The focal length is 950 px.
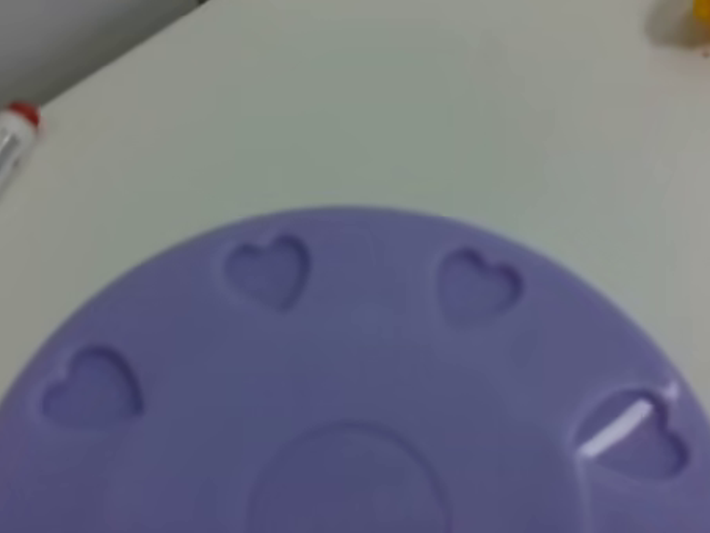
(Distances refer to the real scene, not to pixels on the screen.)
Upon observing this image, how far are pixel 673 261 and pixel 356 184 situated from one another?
137 mm

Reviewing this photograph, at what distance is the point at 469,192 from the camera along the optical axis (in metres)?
0.412

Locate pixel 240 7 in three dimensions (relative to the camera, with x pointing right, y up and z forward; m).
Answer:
(-0.054, 0.121, 0.450)

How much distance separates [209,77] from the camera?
42.8 cm

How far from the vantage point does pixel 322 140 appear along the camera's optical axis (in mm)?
418

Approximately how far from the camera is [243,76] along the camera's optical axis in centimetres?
43.1

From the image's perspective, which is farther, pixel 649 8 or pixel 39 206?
pixel 649 8

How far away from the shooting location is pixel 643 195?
1.377 feet

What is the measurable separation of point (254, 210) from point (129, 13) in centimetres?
11.5

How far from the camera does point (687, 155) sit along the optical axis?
17.01 inches

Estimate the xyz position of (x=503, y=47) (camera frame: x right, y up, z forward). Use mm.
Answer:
(70, 103, 454)

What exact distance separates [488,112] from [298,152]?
0.090m

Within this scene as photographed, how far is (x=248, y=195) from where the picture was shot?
40.1 centimetres

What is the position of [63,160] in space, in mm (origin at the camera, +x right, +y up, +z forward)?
(-121, 44, 397)

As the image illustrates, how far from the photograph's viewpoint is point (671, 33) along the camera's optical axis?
18.38 inches

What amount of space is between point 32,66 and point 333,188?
5.42 inches

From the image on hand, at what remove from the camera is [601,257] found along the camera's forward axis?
402mm

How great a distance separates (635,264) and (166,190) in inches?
7.80

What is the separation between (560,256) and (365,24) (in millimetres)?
146
